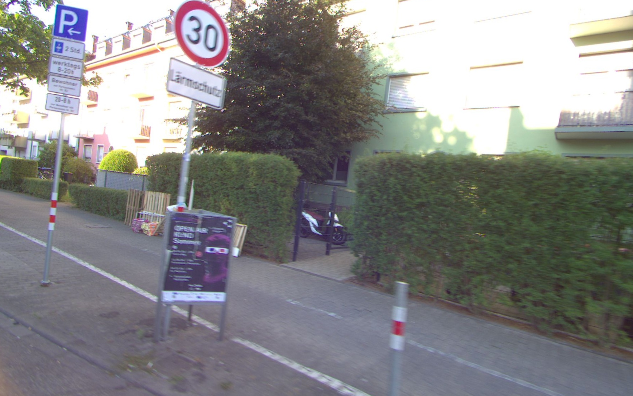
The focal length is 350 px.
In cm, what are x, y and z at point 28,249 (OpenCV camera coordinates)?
(-544, 94, 670)

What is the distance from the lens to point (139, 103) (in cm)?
2675

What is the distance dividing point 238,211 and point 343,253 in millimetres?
3149

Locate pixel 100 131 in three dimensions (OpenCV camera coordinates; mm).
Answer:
(-18400, -5446, 30428)

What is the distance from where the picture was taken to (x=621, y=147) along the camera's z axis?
10.00 metres

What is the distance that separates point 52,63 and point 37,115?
1691 inches

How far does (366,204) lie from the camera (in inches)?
258

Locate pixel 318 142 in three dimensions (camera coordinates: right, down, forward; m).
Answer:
(0.06, -1.79, 11.85)

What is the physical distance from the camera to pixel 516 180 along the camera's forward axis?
497cm

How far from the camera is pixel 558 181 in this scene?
15.2ft

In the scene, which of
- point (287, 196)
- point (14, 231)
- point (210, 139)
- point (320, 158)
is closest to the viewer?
point (287, 196)

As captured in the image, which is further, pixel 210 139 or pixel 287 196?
pixel 210 139

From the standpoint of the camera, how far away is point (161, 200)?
10345mm

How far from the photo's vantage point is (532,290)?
486 cm

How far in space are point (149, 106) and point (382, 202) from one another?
81.0 feet

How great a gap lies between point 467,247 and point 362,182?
6.87ft

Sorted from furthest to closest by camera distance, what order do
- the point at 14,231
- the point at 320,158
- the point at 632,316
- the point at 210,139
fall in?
the point at 210,139 > the point at 320,158 > the point at 14,231 > the point at 632,316

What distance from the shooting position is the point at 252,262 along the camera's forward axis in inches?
303

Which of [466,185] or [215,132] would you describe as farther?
[215,132]

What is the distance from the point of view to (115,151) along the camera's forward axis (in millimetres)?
23995

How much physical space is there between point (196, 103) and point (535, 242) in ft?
15.3

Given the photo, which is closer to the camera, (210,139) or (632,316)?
(632,316)

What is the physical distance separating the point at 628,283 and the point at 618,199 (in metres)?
1.05
